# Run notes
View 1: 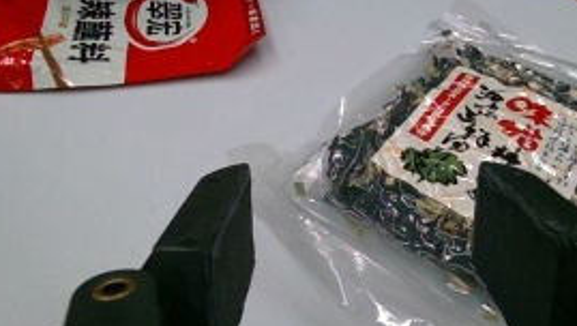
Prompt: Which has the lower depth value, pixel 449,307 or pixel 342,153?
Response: Pixel 449,307 is closest.

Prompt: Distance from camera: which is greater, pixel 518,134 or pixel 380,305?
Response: Pixel 518,134 sits farther back.

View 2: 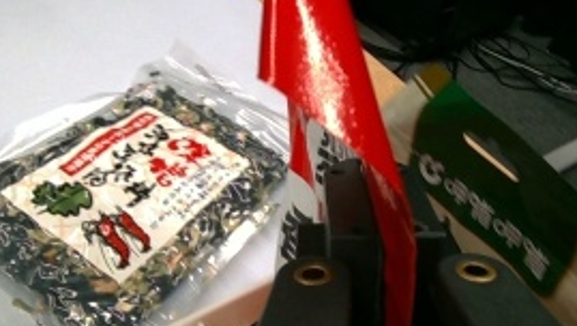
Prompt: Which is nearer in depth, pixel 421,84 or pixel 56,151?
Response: Pixel 421,84 is in front.

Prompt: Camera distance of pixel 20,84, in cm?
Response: It's about 39.2cm away.

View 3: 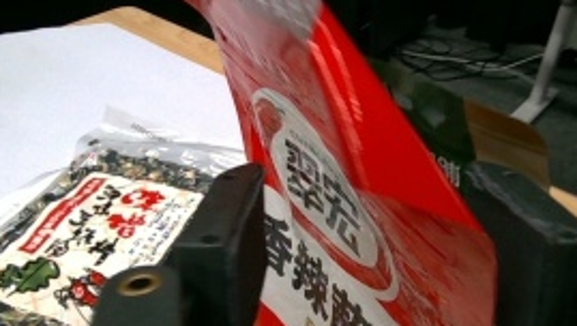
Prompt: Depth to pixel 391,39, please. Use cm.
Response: The depth is 186.7cm.

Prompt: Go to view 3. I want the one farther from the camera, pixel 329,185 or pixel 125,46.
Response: Pixel 125,46, by depth.

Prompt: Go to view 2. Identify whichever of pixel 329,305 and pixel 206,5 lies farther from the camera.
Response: The more distant is pixel 206,5.

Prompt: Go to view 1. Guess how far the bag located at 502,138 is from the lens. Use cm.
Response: The bag located at 502,138 sits about 26.6cm away.

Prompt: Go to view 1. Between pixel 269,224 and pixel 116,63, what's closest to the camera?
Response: Going with pixel 269,224.

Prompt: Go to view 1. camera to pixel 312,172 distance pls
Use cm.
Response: 25.6cm or so.

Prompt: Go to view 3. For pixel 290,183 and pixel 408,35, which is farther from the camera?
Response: Pixel 408,35 is farther.

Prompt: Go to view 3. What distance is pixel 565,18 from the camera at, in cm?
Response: Pixel 565,18 sits about 138.1cm away.

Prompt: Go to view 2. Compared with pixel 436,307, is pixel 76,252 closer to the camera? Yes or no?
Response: no

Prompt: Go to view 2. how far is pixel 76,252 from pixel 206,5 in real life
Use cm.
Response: Looks like 32.9cm.

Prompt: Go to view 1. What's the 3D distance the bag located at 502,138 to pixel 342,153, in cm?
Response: Straight line: 9.7cm.

